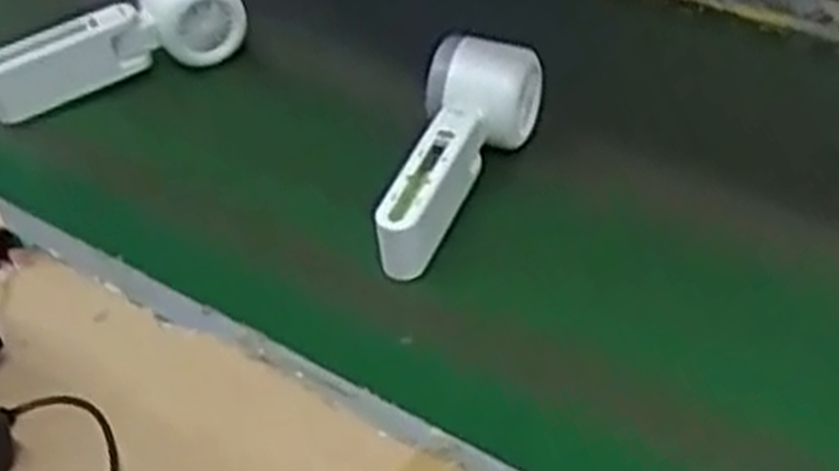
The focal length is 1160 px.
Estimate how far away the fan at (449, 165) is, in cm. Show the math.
Opposite edges: (500, 41), (409, 281)
Real size ≈ 13.8 cm
Size in pixels = √((500 - 409)² + (281 - 41)²) = 257 px
Depth = focal length · real size / size in pixels = 1160 · 13.8 / 257 = 62.3 cm
